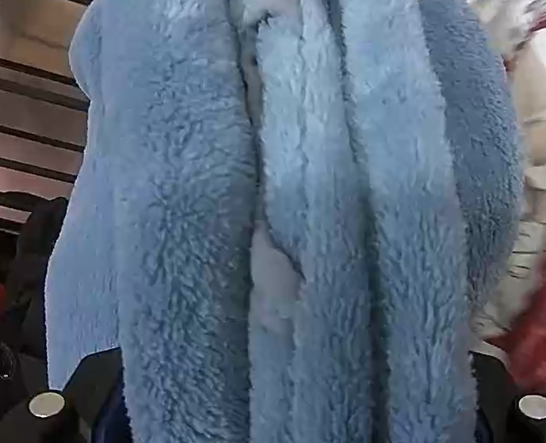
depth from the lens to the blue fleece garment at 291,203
about 7.5 centimetres
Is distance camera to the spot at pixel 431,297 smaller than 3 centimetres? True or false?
false
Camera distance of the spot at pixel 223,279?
about 7.4 centimetres
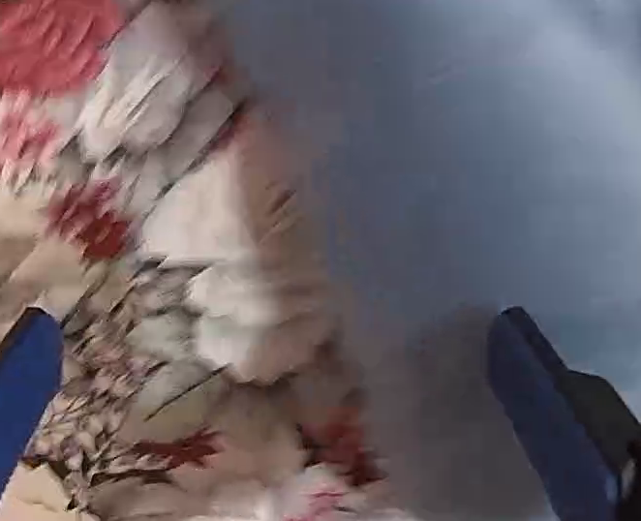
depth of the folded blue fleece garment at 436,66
about 14.2 centimetres
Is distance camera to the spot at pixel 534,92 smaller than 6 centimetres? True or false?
false
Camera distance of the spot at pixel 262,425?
about 19.5 centimetres
